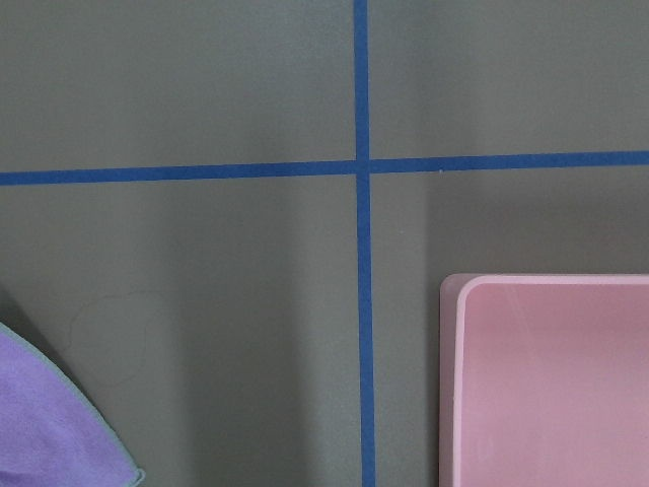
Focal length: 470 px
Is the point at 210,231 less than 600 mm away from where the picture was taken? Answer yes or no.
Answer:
yes
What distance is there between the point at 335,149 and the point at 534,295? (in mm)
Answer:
~180 mm
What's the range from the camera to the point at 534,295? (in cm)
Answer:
~33.9 cm
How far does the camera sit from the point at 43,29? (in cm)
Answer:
~35.9 cm
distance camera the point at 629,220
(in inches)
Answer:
~13.2 in
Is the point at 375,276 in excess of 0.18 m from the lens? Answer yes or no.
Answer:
yes
